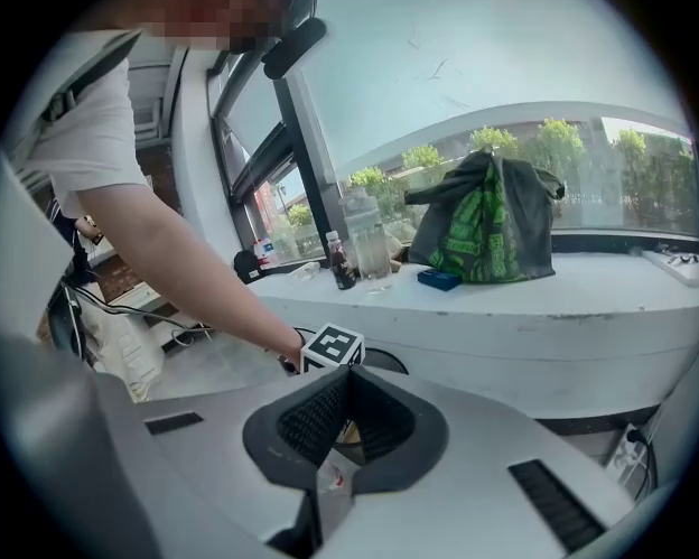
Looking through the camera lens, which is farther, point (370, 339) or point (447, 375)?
point (370, 339)

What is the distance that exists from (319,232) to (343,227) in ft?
0.33

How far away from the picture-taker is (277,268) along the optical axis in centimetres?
113.5

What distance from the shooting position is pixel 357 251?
0.38m

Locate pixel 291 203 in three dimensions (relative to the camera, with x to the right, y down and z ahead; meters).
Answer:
(-0.338, -0.447, 0.915)

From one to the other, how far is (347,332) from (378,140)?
638 mm

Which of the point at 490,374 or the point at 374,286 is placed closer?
the point at 490,374

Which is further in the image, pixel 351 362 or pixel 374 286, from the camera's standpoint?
pixel 374 286

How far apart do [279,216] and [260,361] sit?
3.141 feet

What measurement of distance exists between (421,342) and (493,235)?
0.24 metres

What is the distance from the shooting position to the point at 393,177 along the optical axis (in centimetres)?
56.9

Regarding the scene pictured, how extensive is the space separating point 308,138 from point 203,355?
6.007ft

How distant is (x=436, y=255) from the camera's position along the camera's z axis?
35.2 cm

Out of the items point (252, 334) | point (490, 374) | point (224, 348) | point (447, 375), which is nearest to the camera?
point (252, 334)

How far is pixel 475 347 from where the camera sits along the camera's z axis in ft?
0.79

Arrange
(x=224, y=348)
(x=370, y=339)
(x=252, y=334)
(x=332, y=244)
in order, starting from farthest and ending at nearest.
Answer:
(x=224, y=348)
(x=332, y=244)
(x=370, y=339)
(x=252, y=334)

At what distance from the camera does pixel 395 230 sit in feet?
2.21

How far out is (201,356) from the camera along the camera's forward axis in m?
1.17

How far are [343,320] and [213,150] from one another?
1.69 metres

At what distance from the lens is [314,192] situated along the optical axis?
60.7cm

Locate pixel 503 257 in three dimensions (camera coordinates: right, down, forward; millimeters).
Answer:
(284, -42, 247)

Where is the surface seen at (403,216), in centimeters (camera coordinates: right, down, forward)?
(21.4, -24.8, 62.9)

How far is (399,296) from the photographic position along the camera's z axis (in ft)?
1.17
